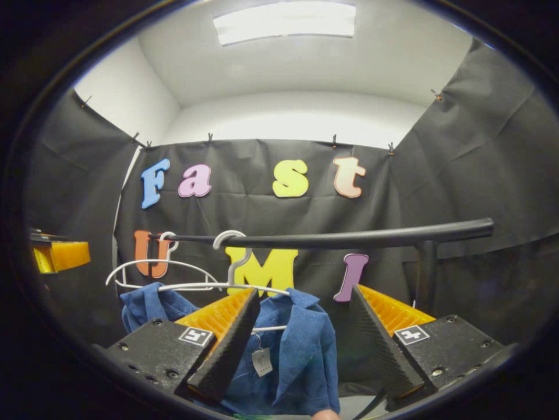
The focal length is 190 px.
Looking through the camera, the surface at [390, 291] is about 26.2 inches away.
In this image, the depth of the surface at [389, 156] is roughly 39.8 inches.
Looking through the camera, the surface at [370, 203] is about 34.7 inches away.
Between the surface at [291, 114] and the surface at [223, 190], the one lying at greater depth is the surface at [291, 114].
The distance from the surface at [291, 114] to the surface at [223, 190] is 51.0 inches.
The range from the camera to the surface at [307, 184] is 36.4 inches.
